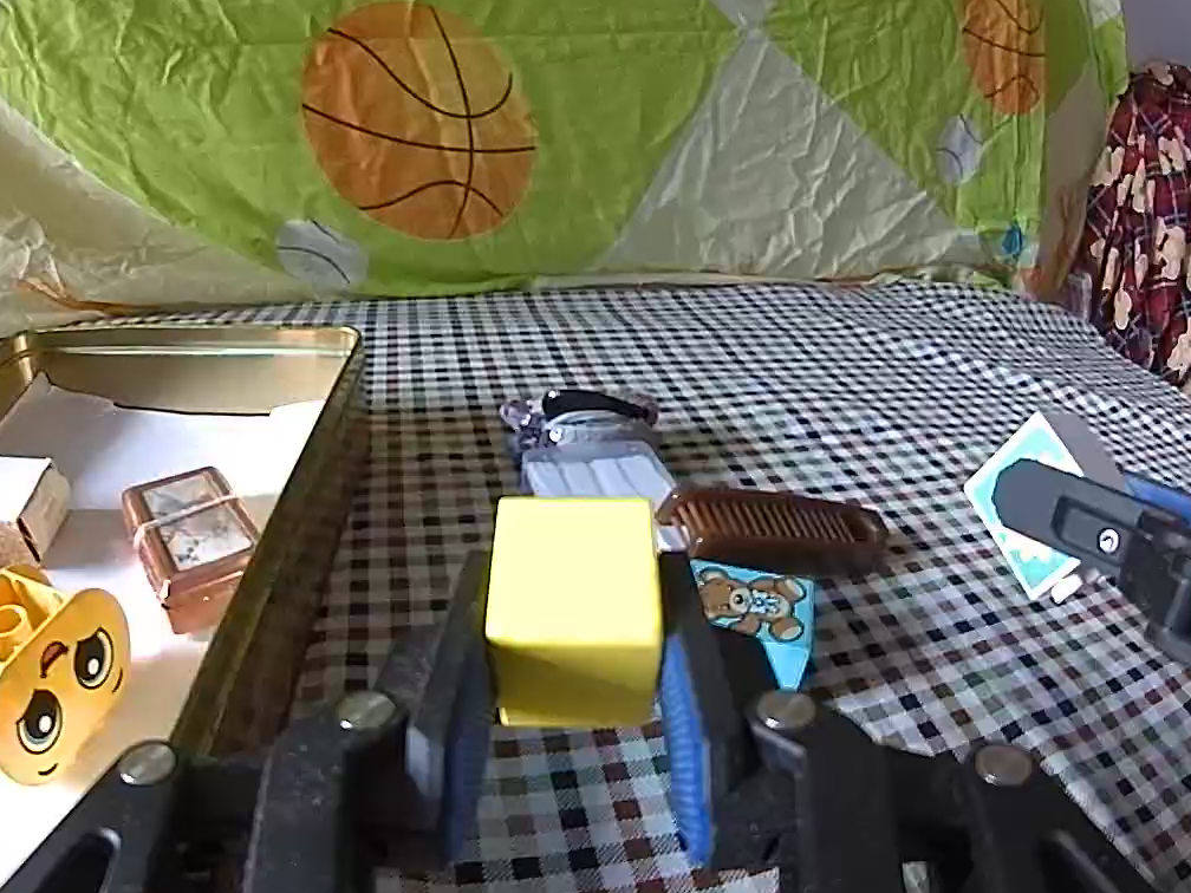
Would light from a torch held at the blue bear block located at x=756, y=608 have to travel right or left across the picture to reach the plain yellow block located at x=573, y=608?
left

Suppose a robot labels objects in order along a horizontal pass, and the brown comb gets a later label than the plain yellow block located at x=573, y=608. Did it start at the right or left?
left

Assuming they are the same real size, which would fill more of this camera's frame, the plain yellow block located at x=573, y=608 or the brown comb?
the plain yellow block

When adding a border on one side to centre the small copper-coloured box located at x=189, y=541, which side gets the border, left or right?
left

